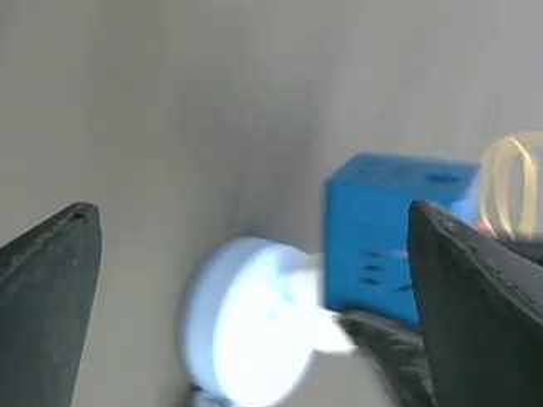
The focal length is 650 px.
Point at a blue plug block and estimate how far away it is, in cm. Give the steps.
Pixel: (369, 195)
Endpoints: (390, 317), (405, 157)
Apparent size = √((405 − 390)² + (317 − 157)²) = 161 px
Physical size ≈ 6.9 cm
Distance from the camera = focal length × physical size / apparent size = 650 × 6.9 / 161 = 27.9 cm
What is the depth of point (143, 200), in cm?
34.8
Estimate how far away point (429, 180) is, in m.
0.270
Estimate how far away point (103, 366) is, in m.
0.342
